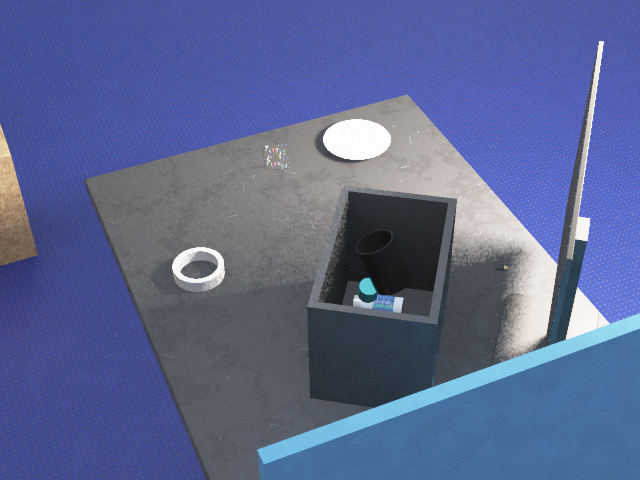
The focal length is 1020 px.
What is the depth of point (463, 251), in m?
1.978
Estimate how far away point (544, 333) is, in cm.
180.3
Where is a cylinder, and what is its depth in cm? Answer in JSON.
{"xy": [367, 291], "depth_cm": 179.2}
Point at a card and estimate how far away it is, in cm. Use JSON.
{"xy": [276, 156], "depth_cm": 220.8}
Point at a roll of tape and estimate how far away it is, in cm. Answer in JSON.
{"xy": [201, 282], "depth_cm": 189.0}
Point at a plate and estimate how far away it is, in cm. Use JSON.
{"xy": [357, 139], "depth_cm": 224.4}
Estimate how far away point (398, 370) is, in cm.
162.3
